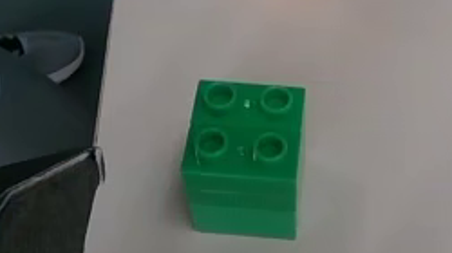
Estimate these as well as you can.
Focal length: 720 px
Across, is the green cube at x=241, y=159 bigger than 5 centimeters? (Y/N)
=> N.
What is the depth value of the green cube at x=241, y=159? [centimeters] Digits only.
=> 18.5
